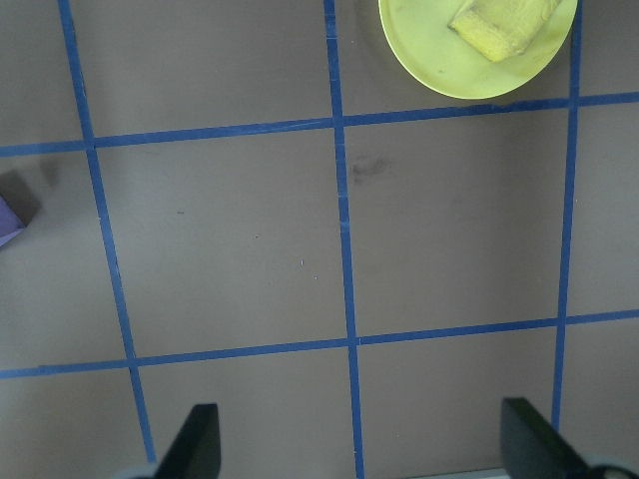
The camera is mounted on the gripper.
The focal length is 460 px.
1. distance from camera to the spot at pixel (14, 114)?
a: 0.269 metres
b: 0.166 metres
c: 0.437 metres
c
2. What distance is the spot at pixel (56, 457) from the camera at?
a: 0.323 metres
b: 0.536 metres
b
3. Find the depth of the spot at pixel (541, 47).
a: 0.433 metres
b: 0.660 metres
a
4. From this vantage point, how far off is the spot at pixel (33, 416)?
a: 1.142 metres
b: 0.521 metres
b
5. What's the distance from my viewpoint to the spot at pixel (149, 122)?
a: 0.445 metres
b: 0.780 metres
a
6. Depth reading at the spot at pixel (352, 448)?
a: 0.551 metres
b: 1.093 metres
a
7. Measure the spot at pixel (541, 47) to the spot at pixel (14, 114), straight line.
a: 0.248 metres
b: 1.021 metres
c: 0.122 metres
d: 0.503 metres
d
